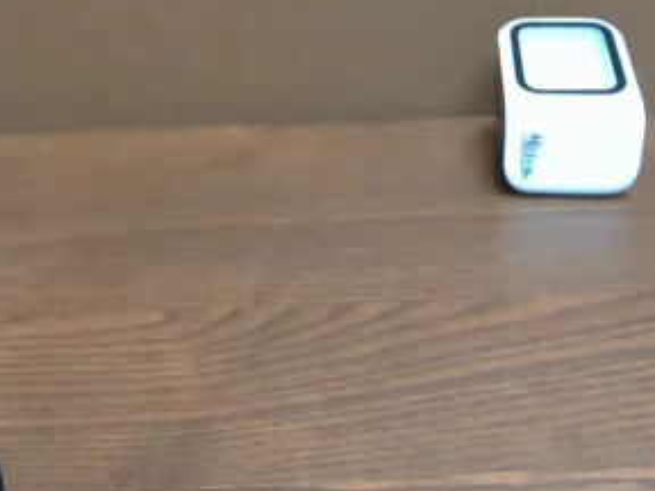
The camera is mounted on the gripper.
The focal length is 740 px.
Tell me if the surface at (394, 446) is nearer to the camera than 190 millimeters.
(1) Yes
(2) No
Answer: (2) No
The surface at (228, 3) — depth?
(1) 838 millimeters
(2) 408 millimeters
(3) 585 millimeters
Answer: (3) 585 millimeters
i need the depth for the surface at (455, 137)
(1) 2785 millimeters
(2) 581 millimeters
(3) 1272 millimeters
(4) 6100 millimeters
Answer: (2) 581 millimeters
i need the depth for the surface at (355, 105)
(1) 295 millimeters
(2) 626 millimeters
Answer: (2) 626 millimeters
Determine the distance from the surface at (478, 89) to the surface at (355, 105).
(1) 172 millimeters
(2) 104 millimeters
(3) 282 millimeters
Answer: (2) 104 millimeters
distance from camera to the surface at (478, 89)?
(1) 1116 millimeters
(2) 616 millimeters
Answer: (2) 616 millimeters
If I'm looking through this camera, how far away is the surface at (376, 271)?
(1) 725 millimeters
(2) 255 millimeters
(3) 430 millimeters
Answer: (3) 430 millimeters
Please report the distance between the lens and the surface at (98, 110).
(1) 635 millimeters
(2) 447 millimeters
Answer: (1) 635 millimeters
